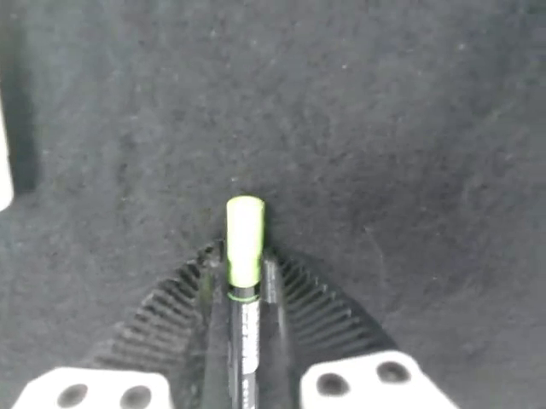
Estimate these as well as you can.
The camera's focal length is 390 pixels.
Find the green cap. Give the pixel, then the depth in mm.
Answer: <245, 239>, 111 mm
